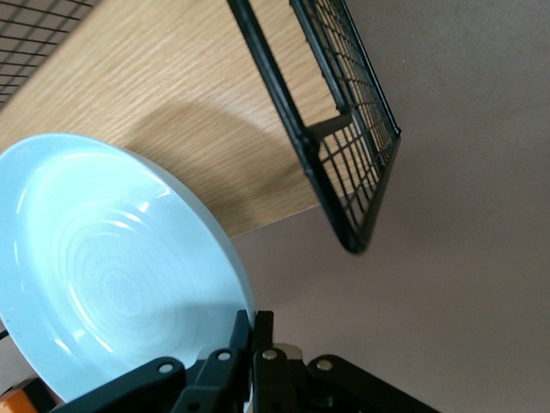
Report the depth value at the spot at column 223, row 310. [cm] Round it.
Somewhere near 17 cm.
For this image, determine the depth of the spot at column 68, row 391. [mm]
It's roughly 203 mm from the lens.
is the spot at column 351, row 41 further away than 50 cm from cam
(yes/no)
no
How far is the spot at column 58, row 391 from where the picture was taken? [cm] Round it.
20 cm from the camera.
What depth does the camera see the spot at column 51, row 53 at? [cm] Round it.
That's 21 cm.
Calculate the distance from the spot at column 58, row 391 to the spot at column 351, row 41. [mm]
They're about 320 mm apart.
